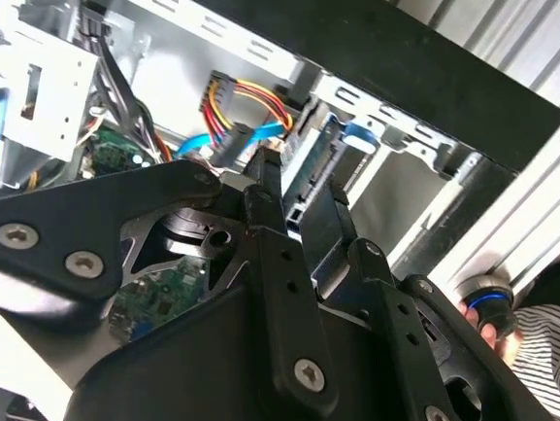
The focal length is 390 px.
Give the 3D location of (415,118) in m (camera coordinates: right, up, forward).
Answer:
(0.066, 0.045, 0.187)

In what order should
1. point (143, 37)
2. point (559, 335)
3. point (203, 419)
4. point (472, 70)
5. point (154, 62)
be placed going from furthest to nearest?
1. point (559, 335)
2. point (154, 62)
3. point (143, 37)
4. point (472, 70)
5. point (203, 419)

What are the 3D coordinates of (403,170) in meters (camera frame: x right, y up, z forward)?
(0.097, 0.031, 0.304)

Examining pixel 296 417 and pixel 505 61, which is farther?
pixel 505 61

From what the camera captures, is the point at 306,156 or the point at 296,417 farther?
the point at 306,156

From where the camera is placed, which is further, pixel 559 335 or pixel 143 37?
pixel 559 335

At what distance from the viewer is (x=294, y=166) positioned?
22.8cm

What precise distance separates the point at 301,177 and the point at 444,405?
172 mm

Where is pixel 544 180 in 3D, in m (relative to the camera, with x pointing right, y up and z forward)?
(0.281, 0.032, 0.411)

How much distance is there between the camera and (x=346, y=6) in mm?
160

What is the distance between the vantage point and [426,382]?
74mm

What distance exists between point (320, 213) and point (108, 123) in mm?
277

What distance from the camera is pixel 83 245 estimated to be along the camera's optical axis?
2.76 inches

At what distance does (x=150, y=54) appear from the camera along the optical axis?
12.90 inches

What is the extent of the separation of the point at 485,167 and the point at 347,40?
4.00 inches

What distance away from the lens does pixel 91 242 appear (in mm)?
72

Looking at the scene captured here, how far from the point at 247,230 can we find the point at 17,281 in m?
0.055

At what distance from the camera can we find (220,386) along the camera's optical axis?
0.063 meters

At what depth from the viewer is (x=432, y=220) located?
0.735 ft

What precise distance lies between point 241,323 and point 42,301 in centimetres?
3.5

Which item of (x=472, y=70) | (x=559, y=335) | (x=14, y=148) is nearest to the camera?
(x=472, y=70)

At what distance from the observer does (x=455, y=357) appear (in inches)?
3.98

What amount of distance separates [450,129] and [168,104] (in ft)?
0.827
